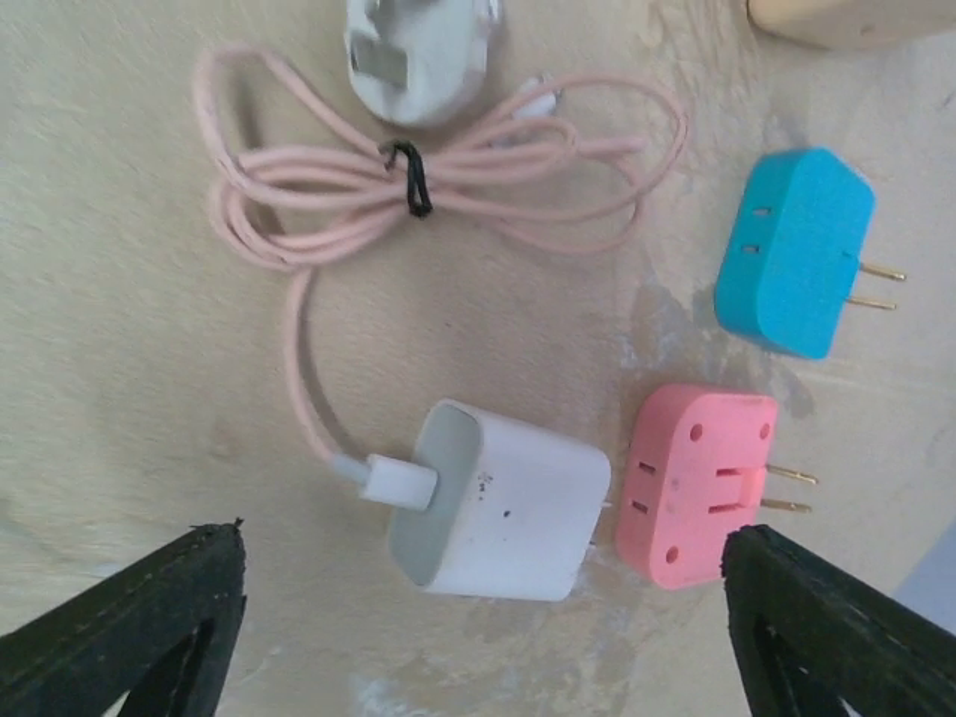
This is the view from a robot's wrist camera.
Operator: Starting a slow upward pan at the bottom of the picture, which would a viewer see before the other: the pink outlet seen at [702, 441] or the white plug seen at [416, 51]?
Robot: the pink outlet
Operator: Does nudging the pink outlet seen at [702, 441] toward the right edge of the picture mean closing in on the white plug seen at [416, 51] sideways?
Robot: no
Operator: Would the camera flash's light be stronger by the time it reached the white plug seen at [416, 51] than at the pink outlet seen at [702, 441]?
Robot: yes
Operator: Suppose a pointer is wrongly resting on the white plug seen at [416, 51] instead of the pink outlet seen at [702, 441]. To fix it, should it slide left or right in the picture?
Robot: right
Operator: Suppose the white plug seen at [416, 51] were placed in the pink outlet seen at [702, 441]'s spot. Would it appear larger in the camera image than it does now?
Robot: no
